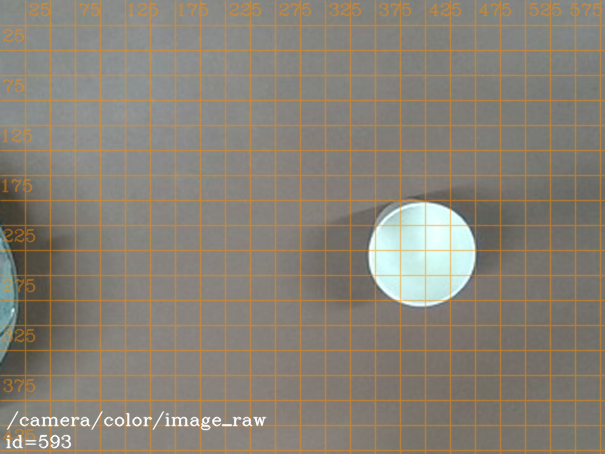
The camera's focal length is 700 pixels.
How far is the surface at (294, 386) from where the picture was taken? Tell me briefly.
Looks like 61.8 cm.
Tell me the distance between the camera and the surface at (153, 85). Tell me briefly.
Its depth is about 57.0 cm.
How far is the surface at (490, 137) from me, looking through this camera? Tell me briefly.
Depth: 57.2 cm.
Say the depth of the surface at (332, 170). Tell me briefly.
About 58.0 cm.
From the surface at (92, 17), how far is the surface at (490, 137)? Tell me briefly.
About 33.2 cm.
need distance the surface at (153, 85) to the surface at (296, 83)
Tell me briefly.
11.5 cm or so.
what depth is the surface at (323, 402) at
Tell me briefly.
The depth is 62.1 cm.
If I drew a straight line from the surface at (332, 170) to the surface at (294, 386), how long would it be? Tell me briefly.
It's about 19.5 cm.
